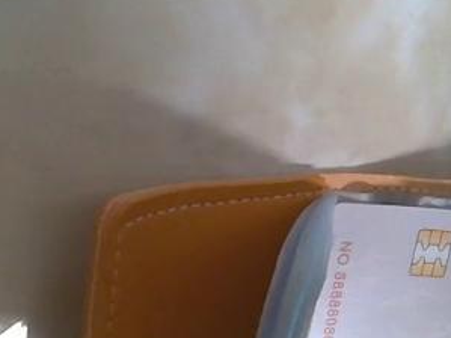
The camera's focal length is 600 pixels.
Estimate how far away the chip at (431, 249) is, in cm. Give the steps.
Real size ≈ 1.1 cm
Opposite edges: (426, 277), (436, 230)
Size in the image = √((436 − 426)² + (277 − 230)²) = 48 px
Depth = focal length × real size ÷ size in the image = 600 × 1.1 ÷ 48 = 13.8 cm
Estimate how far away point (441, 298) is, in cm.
13.5
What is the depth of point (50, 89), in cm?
8.9
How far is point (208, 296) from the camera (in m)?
0.114
